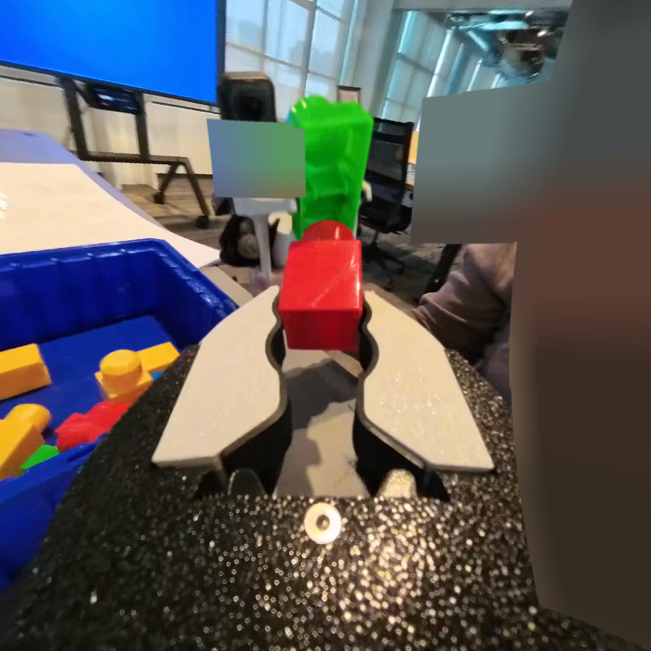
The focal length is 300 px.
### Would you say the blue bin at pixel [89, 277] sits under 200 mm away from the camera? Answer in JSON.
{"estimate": false}

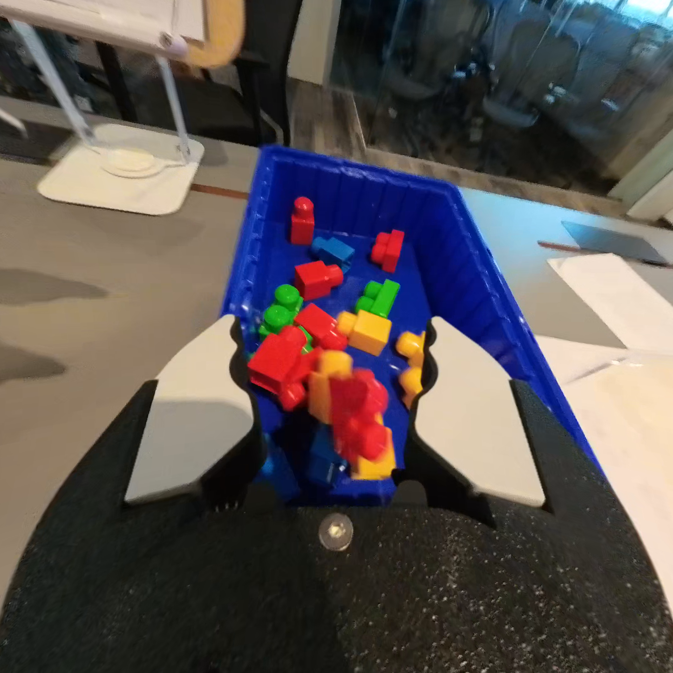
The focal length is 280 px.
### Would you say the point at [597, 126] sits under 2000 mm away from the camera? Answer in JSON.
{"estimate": false}

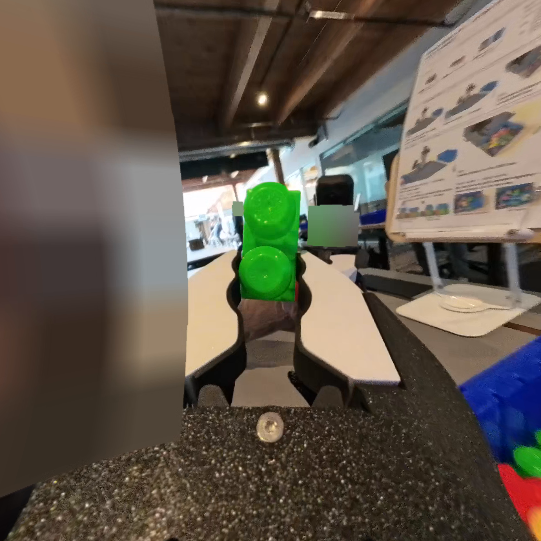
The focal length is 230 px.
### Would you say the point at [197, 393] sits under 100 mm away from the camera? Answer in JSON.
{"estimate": true}

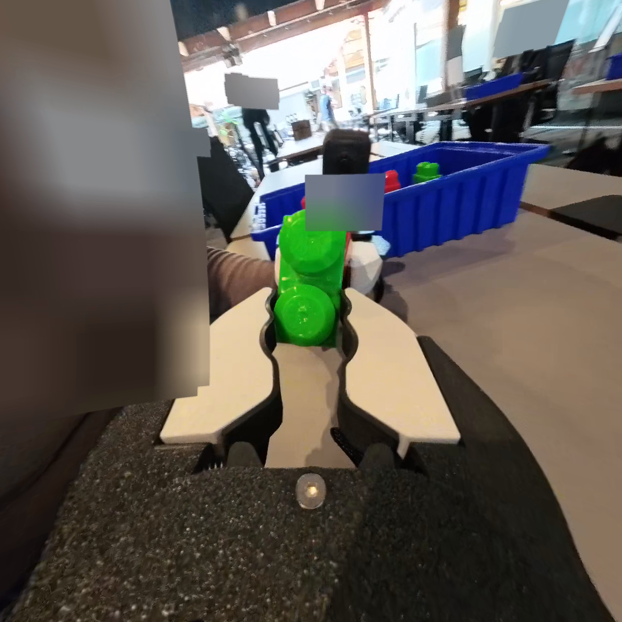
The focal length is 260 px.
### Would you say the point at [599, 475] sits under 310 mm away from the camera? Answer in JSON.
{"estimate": true}

